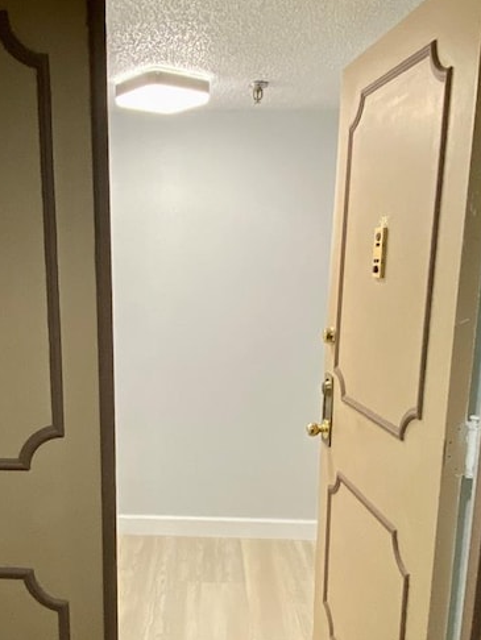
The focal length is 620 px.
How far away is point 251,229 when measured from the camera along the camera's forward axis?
3.16 metres

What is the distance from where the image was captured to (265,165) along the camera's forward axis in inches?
124

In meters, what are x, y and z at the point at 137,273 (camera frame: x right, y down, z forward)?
(-0.53, -0.23, 3.18)

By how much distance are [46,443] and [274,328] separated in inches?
79.7

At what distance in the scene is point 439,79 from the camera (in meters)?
1.48

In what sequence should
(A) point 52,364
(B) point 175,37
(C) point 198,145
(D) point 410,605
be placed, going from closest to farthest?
(A) point 52,364 < (D) point 410,605 < (B) point 175,37 < (C) point 198,145

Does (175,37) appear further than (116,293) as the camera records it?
No

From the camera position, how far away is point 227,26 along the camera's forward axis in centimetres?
189

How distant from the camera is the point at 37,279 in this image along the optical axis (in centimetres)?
126

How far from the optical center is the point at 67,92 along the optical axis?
1.22 m

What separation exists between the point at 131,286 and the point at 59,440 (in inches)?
77.1

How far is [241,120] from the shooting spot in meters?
3.12

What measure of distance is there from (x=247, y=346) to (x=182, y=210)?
2.50 feet

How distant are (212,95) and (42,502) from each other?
2033mm

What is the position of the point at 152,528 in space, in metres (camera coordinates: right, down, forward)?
(-0.49, 1.16, 3.31)

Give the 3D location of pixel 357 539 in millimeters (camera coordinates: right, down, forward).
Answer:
(349, 658, 1839)

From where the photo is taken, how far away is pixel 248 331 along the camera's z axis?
3206mm

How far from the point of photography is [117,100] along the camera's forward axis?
2664 mm

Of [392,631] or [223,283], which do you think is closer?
[392,631]

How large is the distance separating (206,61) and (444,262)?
126 centimetres

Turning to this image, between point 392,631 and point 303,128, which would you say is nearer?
point 392,631

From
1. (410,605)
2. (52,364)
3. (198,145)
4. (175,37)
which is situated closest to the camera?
(52,364)

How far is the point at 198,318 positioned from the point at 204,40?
4.78 ft
